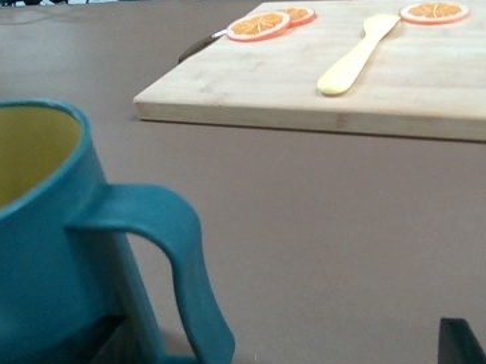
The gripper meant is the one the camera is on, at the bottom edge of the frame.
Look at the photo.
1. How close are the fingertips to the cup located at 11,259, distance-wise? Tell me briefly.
I'd put it at 0.086 m.
